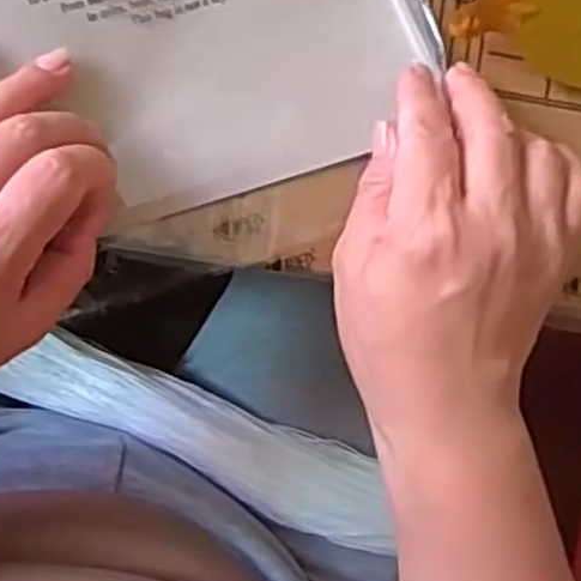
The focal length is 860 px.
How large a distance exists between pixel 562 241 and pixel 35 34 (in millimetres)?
211

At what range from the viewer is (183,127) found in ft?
1.138

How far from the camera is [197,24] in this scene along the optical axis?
1.141 ft

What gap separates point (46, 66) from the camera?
31.7 cm

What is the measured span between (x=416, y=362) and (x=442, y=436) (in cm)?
3.1

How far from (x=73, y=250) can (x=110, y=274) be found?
0.024 m

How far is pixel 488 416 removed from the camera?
12.98 inches

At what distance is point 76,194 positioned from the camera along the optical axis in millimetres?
280

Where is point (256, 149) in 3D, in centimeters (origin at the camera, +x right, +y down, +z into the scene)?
(-1.5, -5.8, 35.4)

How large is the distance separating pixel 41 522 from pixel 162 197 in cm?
17.4

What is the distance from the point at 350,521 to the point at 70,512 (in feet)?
0.487

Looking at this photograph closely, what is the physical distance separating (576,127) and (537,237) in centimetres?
9.7

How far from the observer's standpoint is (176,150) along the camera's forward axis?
0.345 meters

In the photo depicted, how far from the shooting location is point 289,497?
1.515 feet

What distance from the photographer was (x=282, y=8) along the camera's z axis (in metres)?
0.357

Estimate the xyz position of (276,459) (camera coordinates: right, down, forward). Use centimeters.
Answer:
(-0.9, 9.0, 46.6)

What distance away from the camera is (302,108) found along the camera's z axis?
0.358 meters

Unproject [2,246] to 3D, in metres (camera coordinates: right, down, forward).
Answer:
(-0.092, -0.014, 0.267)
